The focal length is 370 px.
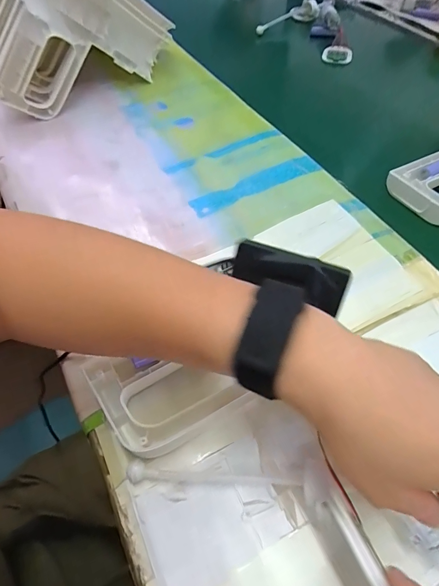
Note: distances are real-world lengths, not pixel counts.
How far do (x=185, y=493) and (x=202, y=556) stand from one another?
38 mm

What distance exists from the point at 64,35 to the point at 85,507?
1.868 ft

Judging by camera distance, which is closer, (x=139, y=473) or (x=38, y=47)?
(x=139, y=473)

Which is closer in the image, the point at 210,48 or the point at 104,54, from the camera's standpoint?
the point at 104,54

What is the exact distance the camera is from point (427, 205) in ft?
1.321

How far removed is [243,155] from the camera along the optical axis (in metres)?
0.465

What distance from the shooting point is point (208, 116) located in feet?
1.695

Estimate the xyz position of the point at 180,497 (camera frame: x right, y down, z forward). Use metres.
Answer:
(-0.027, 0.141, 0.253)

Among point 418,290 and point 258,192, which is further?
point 258,192

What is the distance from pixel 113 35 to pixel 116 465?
1.802ft

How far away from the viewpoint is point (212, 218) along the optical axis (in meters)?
0.409

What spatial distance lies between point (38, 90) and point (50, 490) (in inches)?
21.23

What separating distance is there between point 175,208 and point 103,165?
0.127 meters

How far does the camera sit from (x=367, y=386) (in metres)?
0.161

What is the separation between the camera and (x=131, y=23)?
50.8 cm

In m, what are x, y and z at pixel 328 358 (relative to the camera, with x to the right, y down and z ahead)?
(0.048, 0.029, 0.163)

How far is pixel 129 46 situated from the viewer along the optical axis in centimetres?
53.6

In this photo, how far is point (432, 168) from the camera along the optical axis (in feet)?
1.395

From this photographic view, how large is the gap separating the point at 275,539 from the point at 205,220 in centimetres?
29.9

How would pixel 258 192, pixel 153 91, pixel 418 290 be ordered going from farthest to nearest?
1. pixel 153 91
2. pixel 258 192
3. pixel 418 290

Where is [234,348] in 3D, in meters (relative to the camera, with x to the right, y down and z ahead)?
(0.007, 0.024, 0.161)

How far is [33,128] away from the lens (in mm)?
503

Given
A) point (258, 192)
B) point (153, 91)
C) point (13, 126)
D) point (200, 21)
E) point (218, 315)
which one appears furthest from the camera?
point (200, 21)
